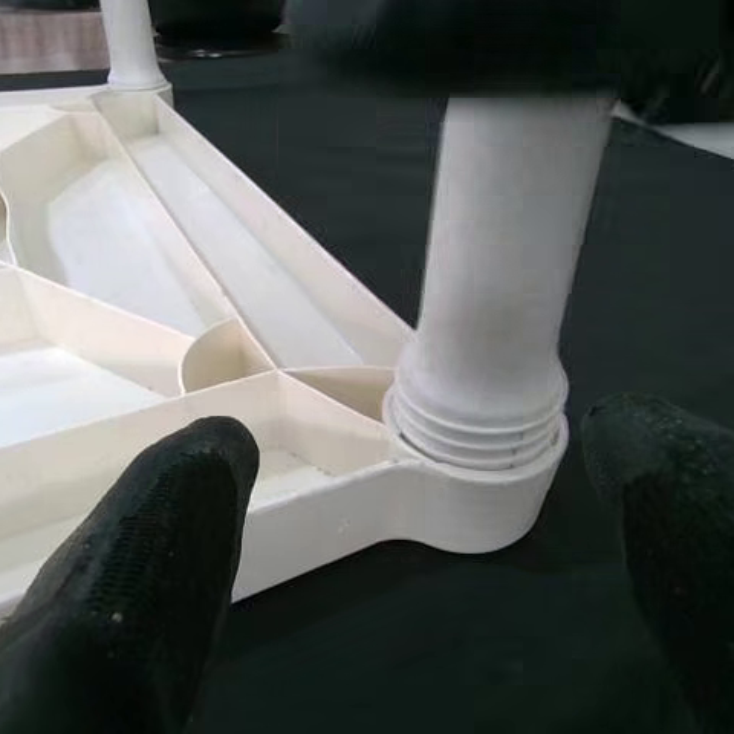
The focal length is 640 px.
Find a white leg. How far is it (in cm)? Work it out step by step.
Location: (476, 398)
Edge pixels: (427, 268), (569, 290)
Apparent span = sqrt((569 - 427)^2 + (290 - 268)^2) = 144 px
Actual span ≈ 3.2 cm
Distance = focal length * actual span / apparent span = 640 * 3.2 / 144 = 14.2 cm
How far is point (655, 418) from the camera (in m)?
0.086
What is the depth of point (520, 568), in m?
0.173
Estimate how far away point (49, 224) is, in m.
0.319
